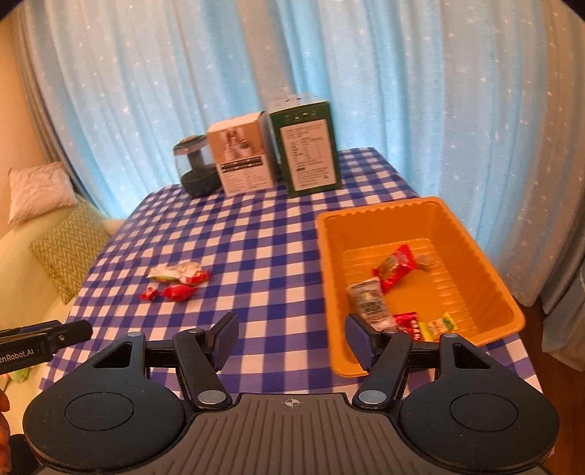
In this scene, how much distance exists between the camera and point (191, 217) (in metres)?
0.654

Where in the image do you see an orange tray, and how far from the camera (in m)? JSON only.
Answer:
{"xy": [451, 255], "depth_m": 0.356}

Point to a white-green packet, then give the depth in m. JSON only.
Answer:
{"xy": [172, 272], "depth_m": 0.470}

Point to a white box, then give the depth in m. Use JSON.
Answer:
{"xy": [243, 158], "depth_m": 0.639}

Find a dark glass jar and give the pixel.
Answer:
[196, 170]

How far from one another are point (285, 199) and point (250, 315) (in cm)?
32.1

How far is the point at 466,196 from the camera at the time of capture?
803 mm

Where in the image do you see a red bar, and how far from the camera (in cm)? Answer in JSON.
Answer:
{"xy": [397, 269], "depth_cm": 34.9}

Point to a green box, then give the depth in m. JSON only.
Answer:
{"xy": [307, 144], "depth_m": 0.542}

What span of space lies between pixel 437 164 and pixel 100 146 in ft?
4.936

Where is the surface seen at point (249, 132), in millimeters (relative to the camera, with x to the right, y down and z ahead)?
(-99, -283, 597)

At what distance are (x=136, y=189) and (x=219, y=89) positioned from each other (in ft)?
2.363

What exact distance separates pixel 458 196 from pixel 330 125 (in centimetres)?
59.7

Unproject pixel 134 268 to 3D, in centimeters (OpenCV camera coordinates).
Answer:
(-34.8, 3.5, 53.7)

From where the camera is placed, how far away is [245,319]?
38.2 cm

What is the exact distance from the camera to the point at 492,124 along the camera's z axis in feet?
2.038

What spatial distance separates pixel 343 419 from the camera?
49 mm

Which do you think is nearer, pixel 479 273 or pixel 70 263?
pixel 479 273

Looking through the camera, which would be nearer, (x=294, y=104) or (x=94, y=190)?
(x=294, y=104)

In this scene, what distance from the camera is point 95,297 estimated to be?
0.486 m

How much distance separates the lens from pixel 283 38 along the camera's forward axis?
2.004 feet

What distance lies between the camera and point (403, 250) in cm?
36.5

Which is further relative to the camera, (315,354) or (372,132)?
(372,132)
